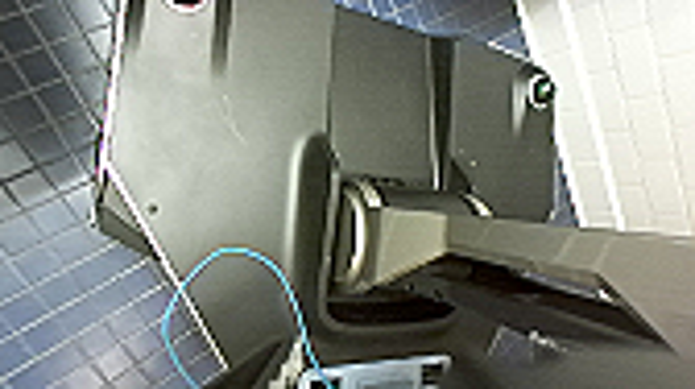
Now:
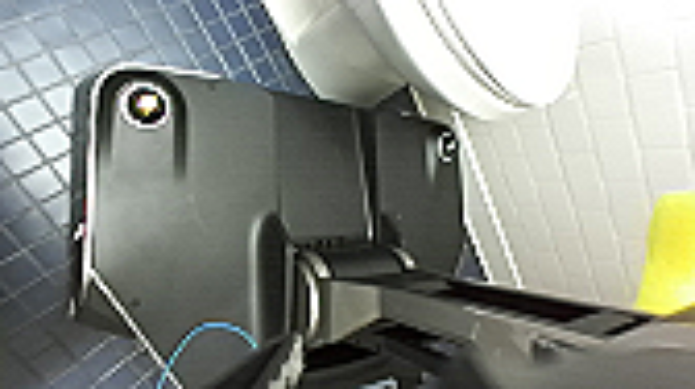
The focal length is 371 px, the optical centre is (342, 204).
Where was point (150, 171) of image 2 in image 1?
[184, 62]
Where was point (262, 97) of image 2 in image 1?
[320, 2]
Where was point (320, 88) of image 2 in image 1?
hidden
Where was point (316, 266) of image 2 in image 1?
[366, 194]
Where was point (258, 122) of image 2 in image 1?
[313, 26]
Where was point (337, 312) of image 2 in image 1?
[387, 247]
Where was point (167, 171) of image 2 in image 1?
[203, 65]
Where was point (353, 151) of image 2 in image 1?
[423, 81]
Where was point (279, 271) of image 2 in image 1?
[321, 200]
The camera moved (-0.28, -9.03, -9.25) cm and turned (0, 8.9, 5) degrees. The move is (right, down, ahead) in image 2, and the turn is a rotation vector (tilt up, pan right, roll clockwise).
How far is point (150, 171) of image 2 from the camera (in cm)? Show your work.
Match in image 1: (184, 62)
Lens distortion: small
Without the rotation = (184, 62) rotated by (0, -8.9, -5) degrees = (97, 68)
Parallax in y = 68 - 171 = -103 px
Pixels from centre = 68 - 204 = -136 px
Depth = (focal length * move down - pixels from centre * move ahead) / parallax = (371 * (-9.03) - (-136) * (-9.25)) / (-103) = (-3350.13 - 1258) / (-103) = -4608.13 / (-103) = 44.7 cm
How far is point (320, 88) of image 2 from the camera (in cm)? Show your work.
Match in image 1: hidden, so can't triangulate
Estimated depth ~ 87.7 cm
